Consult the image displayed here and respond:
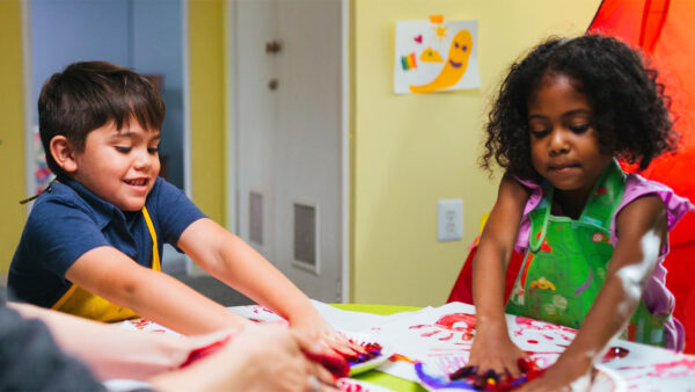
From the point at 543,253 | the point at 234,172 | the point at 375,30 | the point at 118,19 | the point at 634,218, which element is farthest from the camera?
the point at 118,19

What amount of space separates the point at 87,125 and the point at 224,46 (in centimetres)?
222

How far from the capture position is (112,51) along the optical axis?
15.3 feet

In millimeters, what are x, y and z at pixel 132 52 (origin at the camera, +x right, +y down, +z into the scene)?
(-1526, -1016, 4719)

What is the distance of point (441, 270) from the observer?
180 cm

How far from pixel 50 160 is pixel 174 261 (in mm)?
2355

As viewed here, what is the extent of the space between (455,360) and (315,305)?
25cm

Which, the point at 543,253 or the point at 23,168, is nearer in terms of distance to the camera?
the point at 543,253

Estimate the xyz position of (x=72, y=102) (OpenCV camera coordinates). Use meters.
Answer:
(-0.34, -0.11, 0.81)

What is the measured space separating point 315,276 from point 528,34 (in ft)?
3.27

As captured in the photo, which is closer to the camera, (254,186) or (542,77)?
(542,77)

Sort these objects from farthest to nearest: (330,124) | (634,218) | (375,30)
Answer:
(330,124) > (375,30) > (634,218)

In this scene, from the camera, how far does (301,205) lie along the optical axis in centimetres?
233

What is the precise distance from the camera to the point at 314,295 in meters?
2.16

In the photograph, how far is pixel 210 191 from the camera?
301cm

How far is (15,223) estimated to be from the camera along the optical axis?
2428 mm

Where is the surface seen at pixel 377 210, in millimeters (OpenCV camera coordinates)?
(77, 38, 1732)

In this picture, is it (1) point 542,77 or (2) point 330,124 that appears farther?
(2) point 330,124

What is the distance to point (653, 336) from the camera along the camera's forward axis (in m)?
0.74

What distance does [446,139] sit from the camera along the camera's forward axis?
1.77 meters

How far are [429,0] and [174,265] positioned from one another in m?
1.89

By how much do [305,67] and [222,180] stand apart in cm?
96

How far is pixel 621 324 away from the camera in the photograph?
2.02ft
